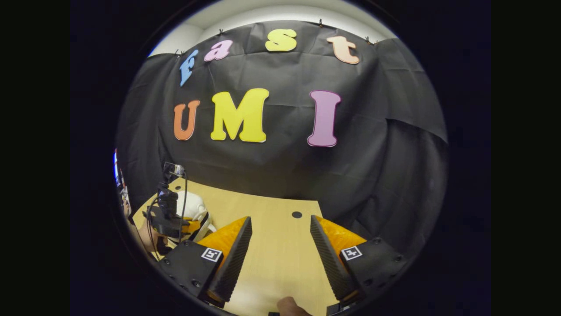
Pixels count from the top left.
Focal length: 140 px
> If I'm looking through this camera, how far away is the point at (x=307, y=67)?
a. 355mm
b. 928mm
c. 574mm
c
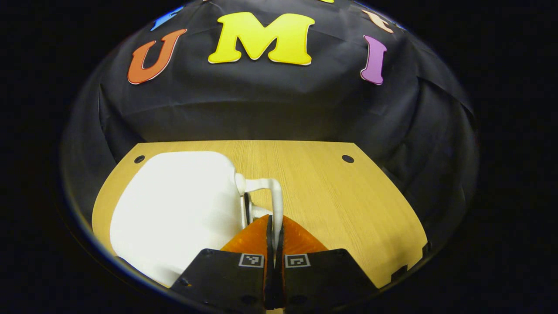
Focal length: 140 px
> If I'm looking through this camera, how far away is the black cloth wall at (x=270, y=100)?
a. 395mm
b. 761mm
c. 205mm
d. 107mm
a
